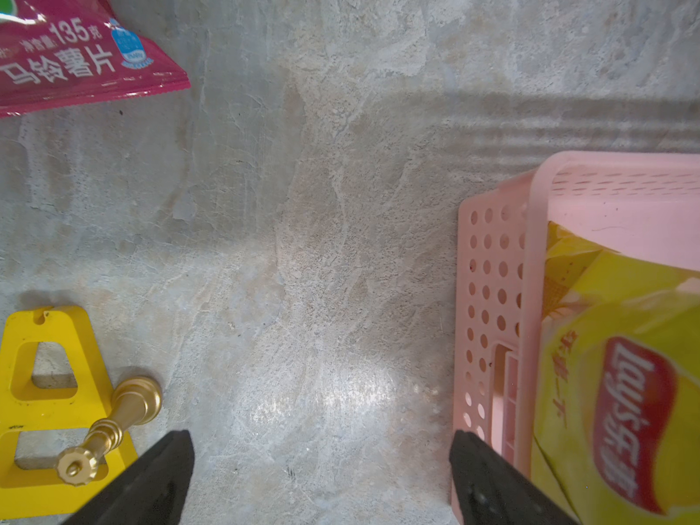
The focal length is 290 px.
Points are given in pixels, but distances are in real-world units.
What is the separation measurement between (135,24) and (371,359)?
258 millimetres

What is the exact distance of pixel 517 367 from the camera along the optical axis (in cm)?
15.3

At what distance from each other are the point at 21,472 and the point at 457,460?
27.0 cm

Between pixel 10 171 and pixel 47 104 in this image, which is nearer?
pixel 47 104

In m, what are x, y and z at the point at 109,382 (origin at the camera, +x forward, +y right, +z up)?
(0.180, -0.162, -0.075)

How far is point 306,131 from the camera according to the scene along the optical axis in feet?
0.66

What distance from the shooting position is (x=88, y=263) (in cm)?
17.5

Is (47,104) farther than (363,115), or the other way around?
(363,115)

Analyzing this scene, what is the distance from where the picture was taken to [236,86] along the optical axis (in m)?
0.19

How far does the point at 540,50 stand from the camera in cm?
23.7

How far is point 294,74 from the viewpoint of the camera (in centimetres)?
19.8

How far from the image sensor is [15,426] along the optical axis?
0.516 ft

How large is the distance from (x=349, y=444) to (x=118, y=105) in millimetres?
270

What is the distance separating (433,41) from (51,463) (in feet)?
1.24

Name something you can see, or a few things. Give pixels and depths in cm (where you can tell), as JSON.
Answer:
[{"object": "pink basket", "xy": [492, 272], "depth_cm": 18.4}, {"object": "magenta chip bag", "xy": [29, 59], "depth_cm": 11.8}, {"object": "brass knob", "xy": [115, 422], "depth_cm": 14.8}, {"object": "yellow chip bag", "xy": [651, 409]}, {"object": "bare marble tabletop", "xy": [278, 228], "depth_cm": 20.1}]

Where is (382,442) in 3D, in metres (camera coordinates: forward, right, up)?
(0.228, 0.024, -0.132)

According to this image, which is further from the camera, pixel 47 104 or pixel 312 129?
pixel 312 129

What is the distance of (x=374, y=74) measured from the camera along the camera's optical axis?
210 mm
